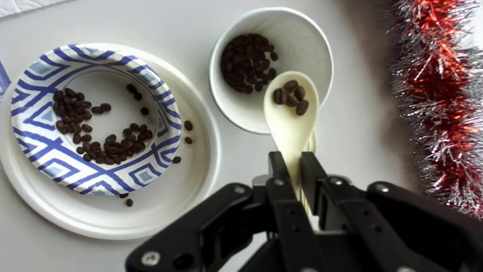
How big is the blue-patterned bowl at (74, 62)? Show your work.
Physical size: about 14.9 cm
Opposite edges: (67, 187), (122, 52)
Apparent size = sqrt((122 - 67)^2 + (187 - 52)^2) = 146 px
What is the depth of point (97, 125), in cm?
30.0
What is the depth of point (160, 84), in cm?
26.3
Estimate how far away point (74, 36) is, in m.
0.27
